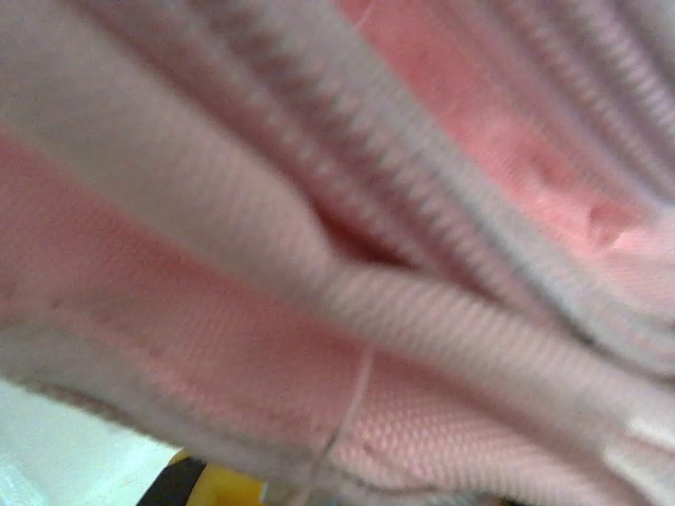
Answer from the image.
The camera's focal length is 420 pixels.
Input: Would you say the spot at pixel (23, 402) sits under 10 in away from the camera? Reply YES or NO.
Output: YES.
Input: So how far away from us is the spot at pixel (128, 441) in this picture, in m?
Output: ~0.175 m.
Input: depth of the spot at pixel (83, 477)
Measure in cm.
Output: ~16.5 cm.
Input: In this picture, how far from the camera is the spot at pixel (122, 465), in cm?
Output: ~17.5 cm.
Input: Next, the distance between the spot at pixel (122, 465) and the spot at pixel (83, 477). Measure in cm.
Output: ~1.4 cm.
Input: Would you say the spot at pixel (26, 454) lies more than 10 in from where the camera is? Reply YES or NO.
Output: NO.
